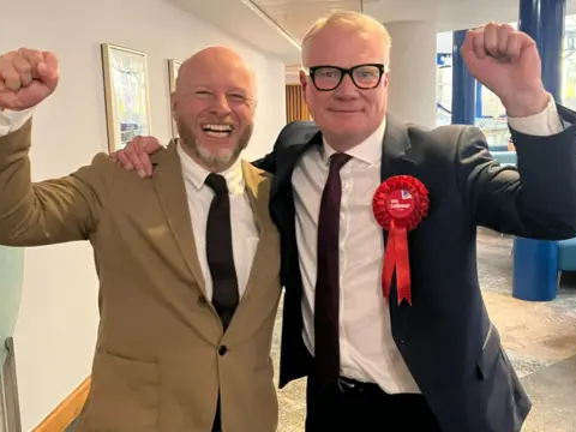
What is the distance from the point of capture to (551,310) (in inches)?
199

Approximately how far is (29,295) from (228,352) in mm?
1709

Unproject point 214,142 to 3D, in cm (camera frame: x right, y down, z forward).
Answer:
(-19, -19, 166)

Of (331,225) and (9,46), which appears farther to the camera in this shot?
(9,46)

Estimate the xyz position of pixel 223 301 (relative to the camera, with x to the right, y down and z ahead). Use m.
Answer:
(-0.15, 0.20, 1.55)

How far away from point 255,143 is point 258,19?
3199 millimetres

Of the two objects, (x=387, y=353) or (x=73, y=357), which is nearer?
(x=387, y=353)

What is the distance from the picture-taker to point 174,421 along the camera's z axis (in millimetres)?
1495

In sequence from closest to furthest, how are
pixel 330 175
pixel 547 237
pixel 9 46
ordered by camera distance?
1. pixel 547 237
2. pixel 330 175
3. pixel 9 46

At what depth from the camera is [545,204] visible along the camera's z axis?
130cm

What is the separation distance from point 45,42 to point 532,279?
4007 mm

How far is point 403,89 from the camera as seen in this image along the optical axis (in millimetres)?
7366

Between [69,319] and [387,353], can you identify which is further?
[69,319]

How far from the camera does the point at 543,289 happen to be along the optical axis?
5.28 m

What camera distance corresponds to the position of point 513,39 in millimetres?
1238

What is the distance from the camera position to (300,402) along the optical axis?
3.52 metres

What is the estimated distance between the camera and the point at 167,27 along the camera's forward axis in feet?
16.5

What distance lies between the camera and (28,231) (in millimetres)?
1417

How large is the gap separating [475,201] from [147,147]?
81 cm

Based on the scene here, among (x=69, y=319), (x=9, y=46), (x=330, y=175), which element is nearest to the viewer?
(x=330, y=175)

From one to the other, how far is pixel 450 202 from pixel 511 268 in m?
5.26

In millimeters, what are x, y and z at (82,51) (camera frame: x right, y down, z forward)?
(-1080, -866, 3449)

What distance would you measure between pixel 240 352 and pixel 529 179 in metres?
0.74
